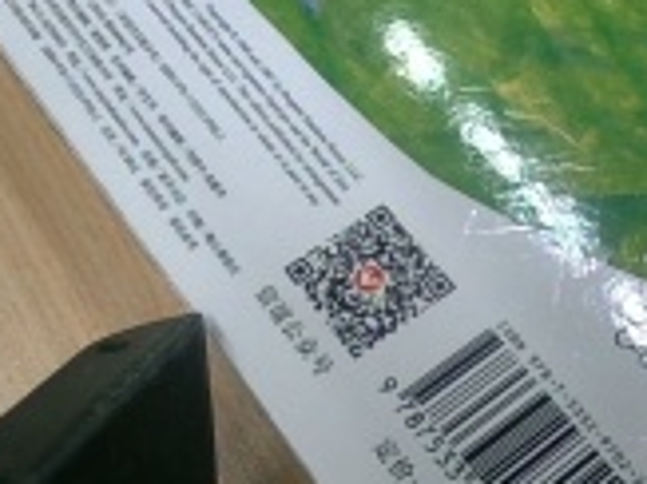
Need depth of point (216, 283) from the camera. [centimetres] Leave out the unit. 10.9
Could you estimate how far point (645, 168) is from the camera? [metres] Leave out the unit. 0.105
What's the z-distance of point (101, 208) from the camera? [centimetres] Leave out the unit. 13.4
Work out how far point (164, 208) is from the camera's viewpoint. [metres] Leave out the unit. 0.116
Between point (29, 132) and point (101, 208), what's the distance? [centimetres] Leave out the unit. 2.0
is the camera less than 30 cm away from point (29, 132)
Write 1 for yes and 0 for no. 1
